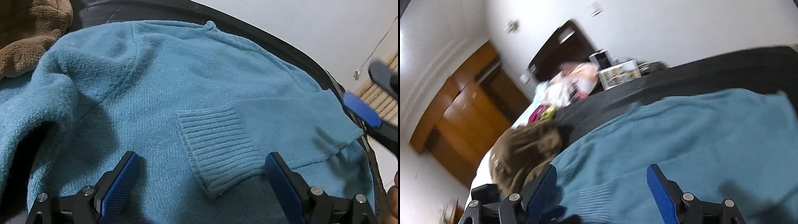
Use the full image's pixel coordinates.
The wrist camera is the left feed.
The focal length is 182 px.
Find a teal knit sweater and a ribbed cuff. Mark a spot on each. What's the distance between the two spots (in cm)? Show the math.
Teal knit sweater: pixel (176, 82), depth ≈ 18.4 cm
Ribbed cuff: pixel (218, 145), depth ≈ 15.9 cm
Gap in the image plane ≈ 7.2 cm
Depth gap = 18.4 - 15.9 = 2.5 cm
Straight-line distance = sqrt(gap in the image plane^2 + depth gap^2) = sqrt(7.2^2 + 2.5^2) = 7.6 cm
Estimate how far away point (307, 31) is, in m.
0.910
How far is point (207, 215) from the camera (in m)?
0.117
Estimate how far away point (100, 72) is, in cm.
13.4
